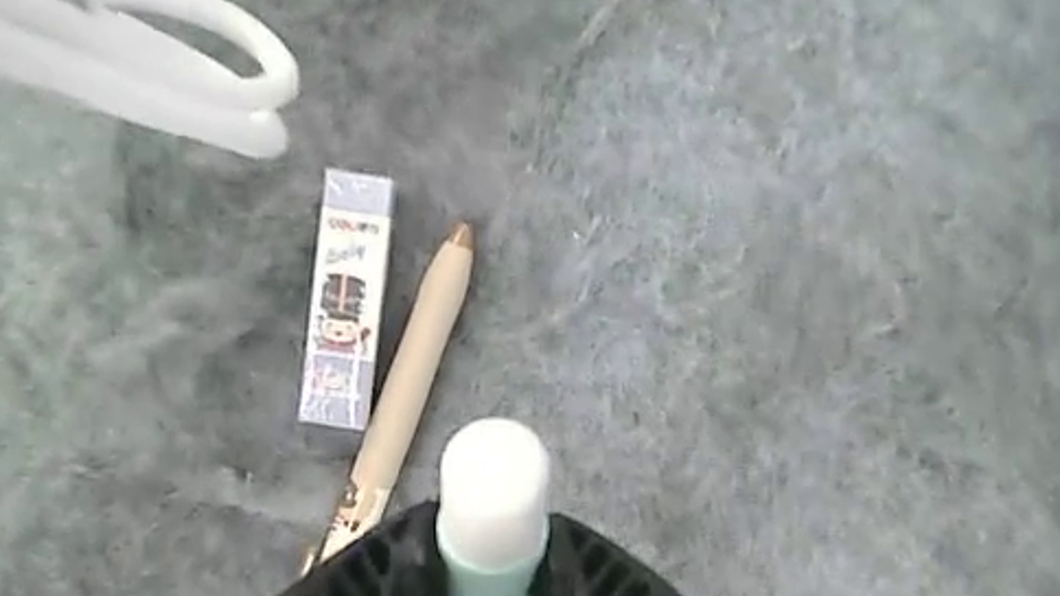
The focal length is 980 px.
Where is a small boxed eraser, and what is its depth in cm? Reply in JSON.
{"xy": [355, 211], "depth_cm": 23.5}
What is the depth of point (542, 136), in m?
0.246
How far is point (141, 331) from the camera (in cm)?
25.0
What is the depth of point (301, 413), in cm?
24.2
